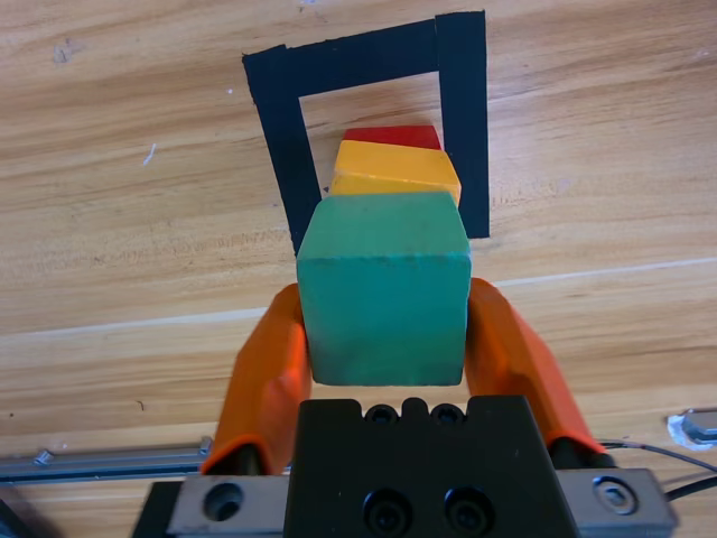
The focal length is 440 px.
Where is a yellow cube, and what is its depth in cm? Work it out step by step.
Position in the image: (370, 168)
Edge pixels: (335, 166), (456, 176)
Span in the image = sqrt((456 - 335)^2 + (176 - 166)^2) = 121 px
Real span: about 4.0 cm
Distance = focal length * real span / span in the image = 440 * 4.0 / 121 = 14.5 cm
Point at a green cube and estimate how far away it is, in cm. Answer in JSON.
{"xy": [384, 258], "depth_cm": 10.0}
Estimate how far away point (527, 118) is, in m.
0.196
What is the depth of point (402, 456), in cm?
6.8
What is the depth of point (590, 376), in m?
0.270
